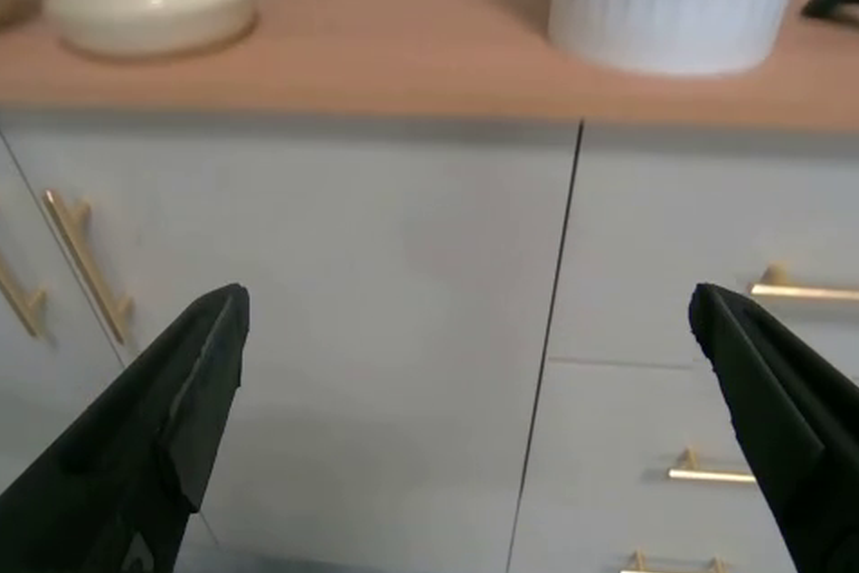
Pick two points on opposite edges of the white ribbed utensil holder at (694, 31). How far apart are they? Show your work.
Real span ≈ 12.5 cm
Opposite edges: (550, 31), (778, 31)
Span in pixels = 778 − 550 = 228 px
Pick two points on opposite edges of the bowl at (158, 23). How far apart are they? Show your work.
Real span ≈ 11.4 cm
Opposite edges: (53, 23), (252, 23)
Span in pixels = 252 − 53 = 199 px
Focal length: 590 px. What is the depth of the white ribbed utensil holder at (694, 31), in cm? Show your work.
Distance = focal length × real span / span in pixels = 590 × 12.5 / 228 = 32.3 cm
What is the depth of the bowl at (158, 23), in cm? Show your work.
Distance = focal length × real span / span in pixels = 590 × 11.4 / 199 = 33.8 cm
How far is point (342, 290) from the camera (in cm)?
43.8
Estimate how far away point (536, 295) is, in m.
0.423
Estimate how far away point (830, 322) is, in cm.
42.1
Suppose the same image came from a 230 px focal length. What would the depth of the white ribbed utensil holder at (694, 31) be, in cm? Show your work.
Distance = focal length × real span / span in pixels = 230 × 12.5 / 228 = 12.6 cm
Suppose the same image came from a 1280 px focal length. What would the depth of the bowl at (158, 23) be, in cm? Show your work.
Distance = focal length × real span / span in pixels = 1280 × 11.4 / 199 = 73.3 cm
